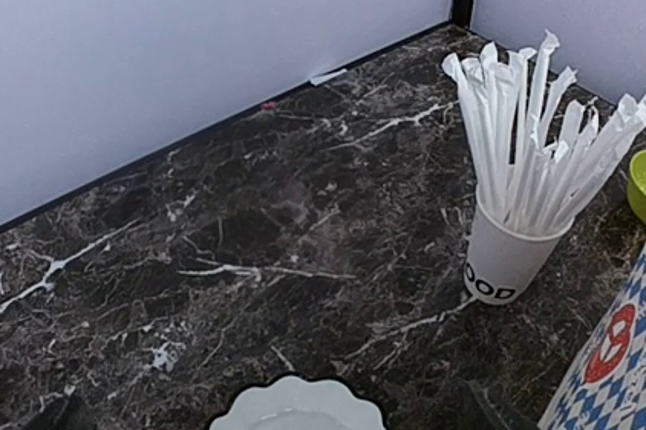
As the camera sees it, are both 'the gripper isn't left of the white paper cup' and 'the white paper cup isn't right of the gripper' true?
no
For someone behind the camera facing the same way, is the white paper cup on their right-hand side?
yes
